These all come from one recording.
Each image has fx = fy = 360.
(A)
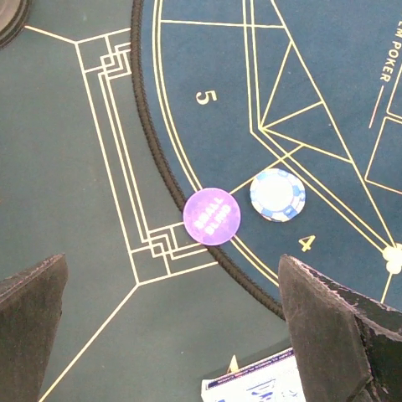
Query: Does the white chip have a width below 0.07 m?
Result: Yes.
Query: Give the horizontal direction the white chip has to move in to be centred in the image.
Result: left
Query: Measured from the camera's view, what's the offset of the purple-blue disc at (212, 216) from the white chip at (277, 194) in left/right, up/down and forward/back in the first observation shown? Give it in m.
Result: 0.052 left, 0.018 down, 0.006 forward
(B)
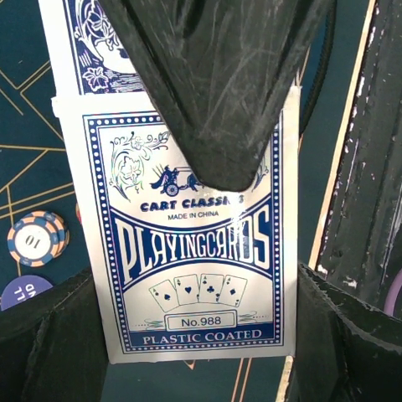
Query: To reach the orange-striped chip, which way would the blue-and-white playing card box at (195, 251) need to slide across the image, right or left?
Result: left
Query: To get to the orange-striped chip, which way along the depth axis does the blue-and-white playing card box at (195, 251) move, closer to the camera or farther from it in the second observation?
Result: farther
